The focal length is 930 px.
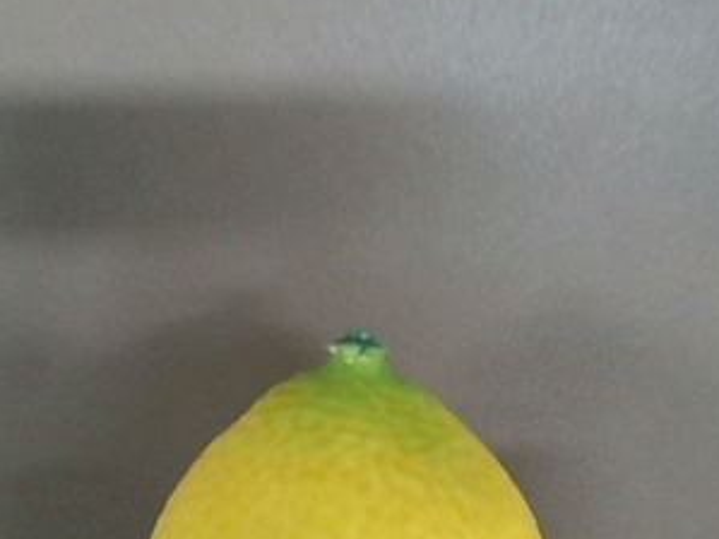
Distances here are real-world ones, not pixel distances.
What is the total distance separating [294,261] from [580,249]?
0.062 meters

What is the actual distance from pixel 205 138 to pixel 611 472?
0.381 ft

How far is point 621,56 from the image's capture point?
0.193 metres

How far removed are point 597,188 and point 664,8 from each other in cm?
4.0

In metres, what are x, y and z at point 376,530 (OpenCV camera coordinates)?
(0.002, 0.033, 0.117)

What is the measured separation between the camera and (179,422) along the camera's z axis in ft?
0.678

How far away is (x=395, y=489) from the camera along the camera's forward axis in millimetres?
122

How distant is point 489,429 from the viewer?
20.7cm

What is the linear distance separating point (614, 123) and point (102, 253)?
112mm

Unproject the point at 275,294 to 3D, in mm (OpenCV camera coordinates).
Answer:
(-18, 5, 202)

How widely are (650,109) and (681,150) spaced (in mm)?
11

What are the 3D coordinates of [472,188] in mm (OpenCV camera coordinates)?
(24, -17, 198)

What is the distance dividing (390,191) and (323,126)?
0.064 ft

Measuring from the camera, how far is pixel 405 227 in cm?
19.9

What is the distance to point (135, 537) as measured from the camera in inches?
8.32

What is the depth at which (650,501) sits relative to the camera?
0.688 feet

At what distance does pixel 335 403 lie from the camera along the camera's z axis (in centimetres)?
13.4

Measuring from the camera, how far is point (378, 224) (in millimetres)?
199
